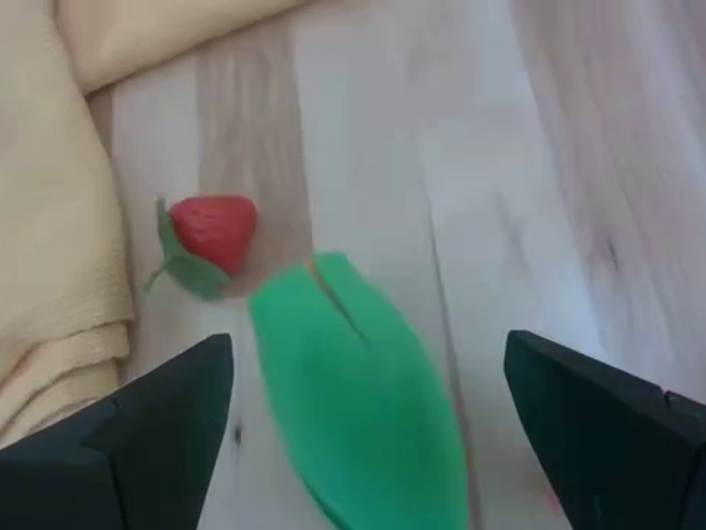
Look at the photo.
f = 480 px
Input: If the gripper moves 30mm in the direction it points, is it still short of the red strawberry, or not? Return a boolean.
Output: True
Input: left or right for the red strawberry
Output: left
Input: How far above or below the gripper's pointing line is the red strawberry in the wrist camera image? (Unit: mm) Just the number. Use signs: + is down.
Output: -14
